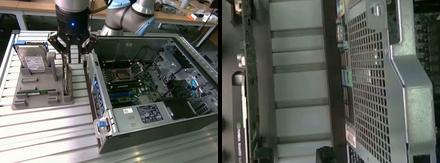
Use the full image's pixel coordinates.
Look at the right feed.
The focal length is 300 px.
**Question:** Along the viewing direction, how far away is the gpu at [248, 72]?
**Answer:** 0.24 metres or so.

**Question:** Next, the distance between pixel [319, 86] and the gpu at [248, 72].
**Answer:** I get 0.11 metres.

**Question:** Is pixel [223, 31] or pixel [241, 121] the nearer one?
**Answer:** The closer one is pixel [241, 121].

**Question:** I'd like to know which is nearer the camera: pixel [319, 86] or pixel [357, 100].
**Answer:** It's pixel [357, 100].

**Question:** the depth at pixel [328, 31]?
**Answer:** The depth is 0.31 metres.

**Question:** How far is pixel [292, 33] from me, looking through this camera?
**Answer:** Depth: 0.32 metres.

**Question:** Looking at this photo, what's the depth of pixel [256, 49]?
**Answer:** Close to 0.31 metres.

